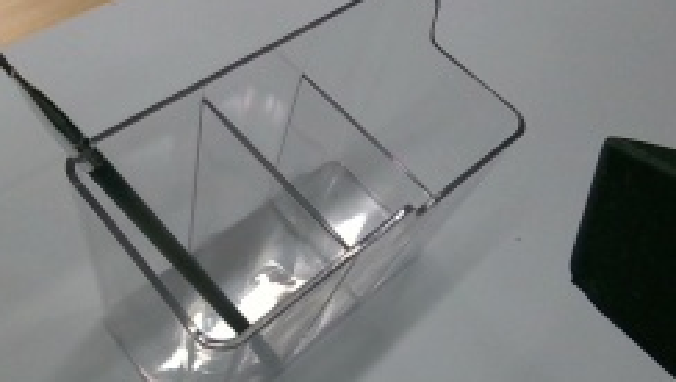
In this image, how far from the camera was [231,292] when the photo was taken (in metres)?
0.23

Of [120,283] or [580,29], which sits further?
[580,29]

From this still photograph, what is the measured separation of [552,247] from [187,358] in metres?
0.20

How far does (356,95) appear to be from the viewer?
9.13 inches

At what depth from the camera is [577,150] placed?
0.32 m

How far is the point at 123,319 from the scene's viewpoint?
0.589 ft

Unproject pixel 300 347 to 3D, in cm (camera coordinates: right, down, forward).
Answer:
(-1.4, 5.6, 21.3)

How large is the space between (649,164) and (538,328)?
0.19m

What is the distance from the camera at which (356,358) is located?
0.764 feet

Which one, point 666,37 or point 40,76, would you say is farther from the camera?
point 666,37

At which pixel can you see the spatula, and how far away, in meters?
(128, 203), 0.148 meters

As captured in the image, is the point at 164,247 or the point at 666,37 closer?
the point at 164,247

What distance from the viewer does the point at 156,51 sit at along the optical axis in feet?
0.96

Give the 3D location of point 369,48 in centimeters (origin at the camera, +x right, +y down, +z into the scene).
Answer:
(1.0, -4.9, 21.4)

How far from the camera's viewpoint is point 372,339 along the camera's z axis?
23.9 cm

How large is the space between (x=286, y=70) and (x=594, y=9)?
28.0cm

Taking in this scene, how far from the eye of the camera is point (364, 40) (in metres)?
0.21

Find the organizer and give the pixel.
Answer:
(378, 128)

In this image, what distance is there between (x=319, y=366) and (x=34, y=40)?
208 millimetres
